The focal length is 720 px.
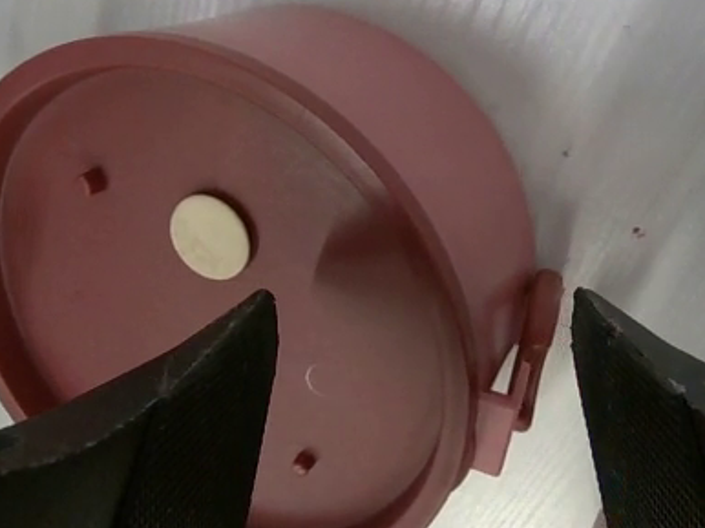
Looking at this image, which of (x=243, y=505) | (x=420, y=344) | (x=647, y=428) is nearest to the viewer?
(x=647, y=428)

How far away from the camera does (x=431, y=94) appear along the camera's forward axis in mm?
174

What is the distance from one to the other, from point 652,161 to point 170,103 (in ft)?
0.389

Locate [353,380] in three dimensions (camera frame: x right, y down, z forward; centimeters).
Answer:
(0.1, 2.6, 16.7)

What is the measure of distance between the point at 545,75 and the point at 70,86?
11.5cm

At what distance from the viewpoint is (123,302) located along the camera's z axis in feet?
0.625

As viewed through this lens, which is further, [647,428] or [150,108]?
[150,108]

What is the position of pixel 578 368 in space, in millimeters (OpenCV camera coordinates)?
(47, 22, 147)

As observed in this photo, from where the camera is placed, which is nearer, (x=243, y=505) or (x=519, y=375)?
(x=243, y=505)

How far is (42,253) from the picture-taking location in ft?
0.644

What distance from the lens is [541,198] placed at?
0.194 m

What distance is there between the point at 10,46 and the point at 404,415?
7.49 inches

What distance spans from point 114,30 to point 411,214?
141 millimetres

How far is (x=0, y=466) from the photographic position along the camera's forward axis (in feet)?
0.219

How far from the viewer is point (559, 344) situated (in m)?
0.210

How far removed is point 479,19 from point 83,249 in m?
0.118

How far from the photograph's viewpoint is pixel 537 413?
224 mm

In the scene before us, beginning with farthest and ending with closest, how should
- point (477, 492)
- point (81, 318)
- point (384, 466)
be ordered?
1. point (477, 492)
2. point (81, 318)
3. point (384, 466)

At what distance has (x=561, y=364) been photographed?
0.213m

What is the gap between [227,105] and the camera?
149 mm

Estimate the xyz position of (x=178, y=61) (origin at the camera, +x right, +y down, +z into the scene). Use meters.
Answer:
(-0.035, -0.041, 0.144)

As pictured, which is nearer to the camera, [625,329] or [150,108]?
[625,329]

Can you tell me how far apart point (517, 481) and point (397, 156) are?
14.1cm
